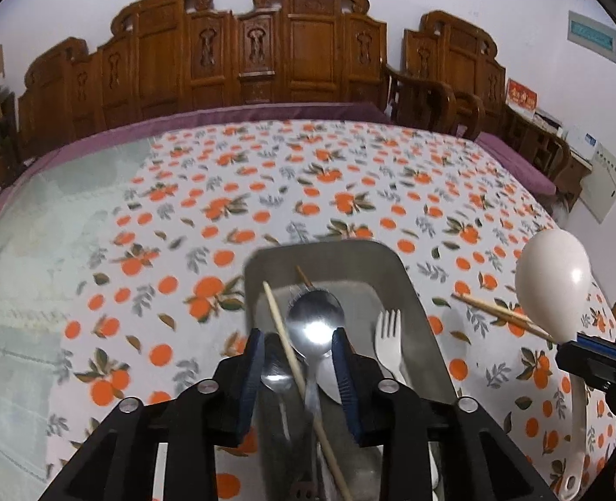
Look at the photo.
What's the depth of the spot at x=464, y=185 in this frame? Give it in meters. Round it. Answer: 0.43 metres
Distance of the spot at x=144, y=296 from the lens? Give it in meters. Round it. Answer: 0.22 metres
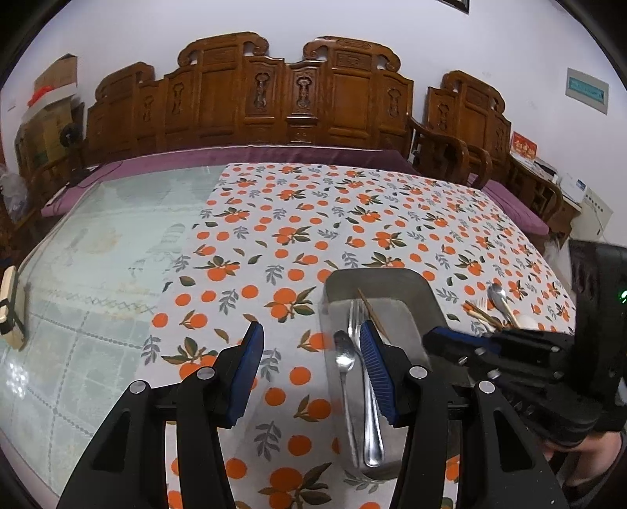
What's the depth of the spot at x=283, y=320 in this frame? Give it in meters. Round it. Answer: 0.27 metres
Distance of the spot at x=469, y=240 from the lens? Give it in meters. Round it. Answer: 0.43 metres
